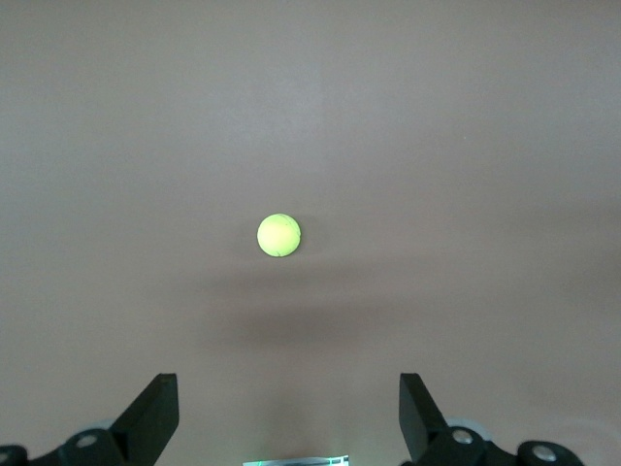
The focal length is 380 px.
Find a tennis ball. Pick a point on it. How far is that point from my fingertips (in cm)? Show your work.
Where the fingertips would meet: pixel (289, 379), depth ≈ 16.4 cm
Tennis ball: pixel (278, 233), depth ≈ 56.9 cm
Forward = object depth - fingertip depth = 56.9 - 16.4 = 40.5 cm
Right of the fingertips ≈ -4.2 cm
Down from the fingertips ≈ -6.8 cm
Straight-line distance = √(forward² + right² + down²) = √(40.5² + (-4.2)² + (-6.8)²) = 41.3 cm
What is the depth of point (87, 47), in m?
0.56
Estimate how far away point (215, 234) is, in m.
0.61
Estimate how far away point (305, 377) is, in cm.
65.6
